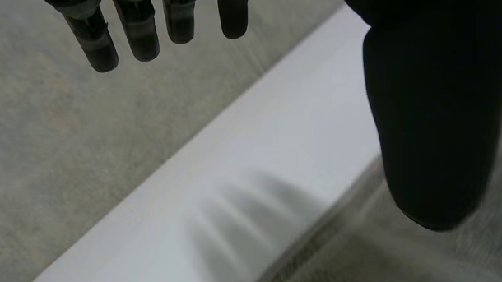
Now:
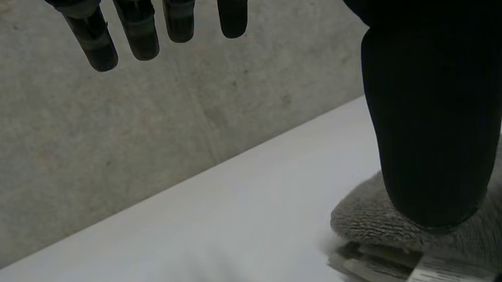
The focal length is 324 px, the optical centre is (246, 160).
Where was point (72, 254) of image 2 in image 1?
[134, 217]
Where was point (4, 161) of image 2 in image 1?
[17, 132]
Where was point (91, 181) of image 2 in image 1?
[125, 131]
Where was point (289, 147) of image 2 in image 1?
[349, 25]
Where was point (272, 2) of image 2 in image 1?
out of view
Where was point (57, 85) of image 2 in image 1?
[42, 17]
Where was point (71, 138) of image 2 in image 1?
[84, 84]
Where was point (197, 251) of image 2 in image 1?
[301, 164]
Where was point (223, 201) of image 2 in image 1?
[298, 103]
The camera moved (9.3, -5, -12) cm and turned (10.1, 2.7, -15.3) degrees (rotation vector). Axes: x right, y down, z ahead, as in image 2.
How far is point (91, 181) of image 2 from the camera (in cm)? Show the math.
Match in image 1: (125, 131)
Lens distortion: small
Without the rotation = (125, 131) rotated by (-10.1, -2.7, 15.3) degrees = (113, 154)
Shift in y = 154 - 181 = -27 px
Pixels from centre = 154 - 160 = -6 px
Depth = (focal length × move down - pixels from centre × move ahead) / shift = (324 × (-5) - (-6) × (-12)) / (-27) = (-1620 - 72) / (-27) = -1692 / (-27) = 62.7 cm
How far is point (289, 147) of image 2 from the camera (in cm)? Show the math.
Match in image 1: (349, 25)
Lens distortion: small
Without the rotation = (349, 25) rotated by (-10.1, -2.7, 15.3) degrees = (351, 116)
Shift in x = 351 - 289 = 62 px
Pixels from centre = 351 - 246 = 105 px
Depth = (focal length × move right - pixels from centre × move ahead) / shift = (324 × 9.3 - 105 × (-12)) / 62 = (3013.2 - (-1260)) / 62 = 4273.2 / 62 = 68.9 cm
